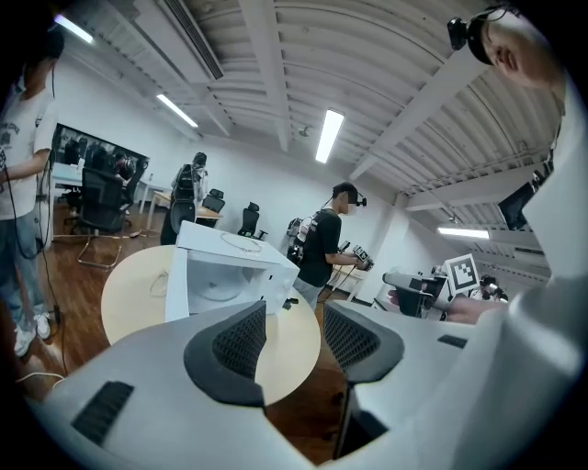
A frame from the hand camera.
Estimate the camera's range to the microwave at column 233, row 272.
26.8 inches

What depth does the camera see the plate at column 242, row 244 at?
21.1 inches

What's the camera's distance to pixel column 293, row 294?
34.1 inches

Pixel column 197, row 136 vs pixel column 269, row 310, which is nearer the lens?
pixel column 269, row 310

Which is at a greater distance from the camera, pixel column 354, row 276 or pixel column 202, row 257?
pixel column 354, row 276

Let me know the depth of pixel column 336, row 220.
36.7 inches

